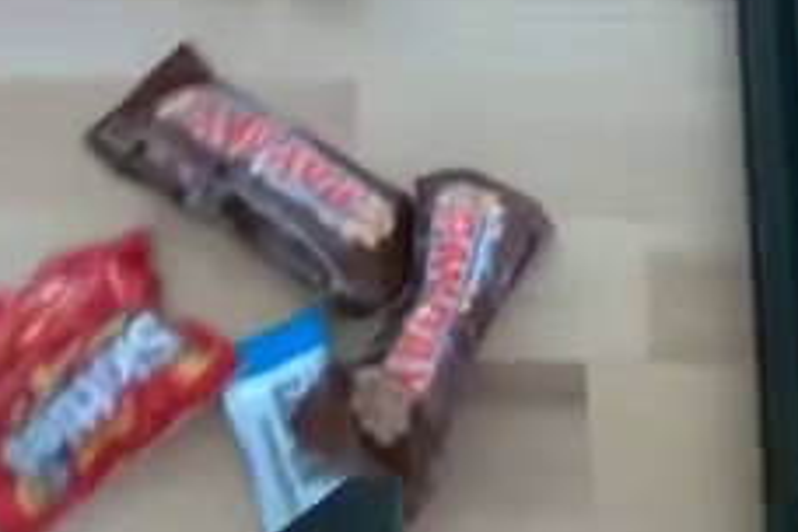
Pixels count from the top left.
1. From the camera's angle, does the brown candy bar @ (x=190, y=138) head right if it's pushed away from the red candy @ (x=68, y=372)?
Yes.
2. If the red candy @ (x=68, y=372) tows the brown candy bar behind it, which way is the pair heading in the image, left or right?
Left.
